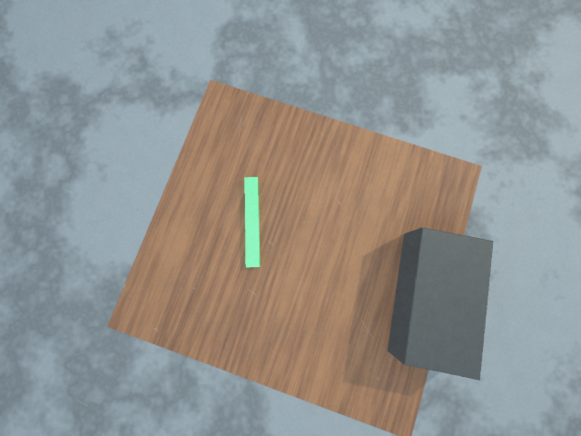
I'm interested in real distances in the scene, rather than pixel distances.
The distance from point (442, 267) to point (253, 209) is 0.20 m.
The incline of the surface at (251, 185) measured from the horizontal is 0 degrees.
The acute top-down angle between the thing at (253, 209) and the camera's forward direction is 0 degrees.
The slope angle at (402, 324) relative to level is 90 degrees.
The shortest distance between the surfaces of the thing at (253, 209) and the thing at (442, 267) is 0.15 m.
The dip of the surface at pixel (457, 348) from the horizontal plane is 0 degrees.
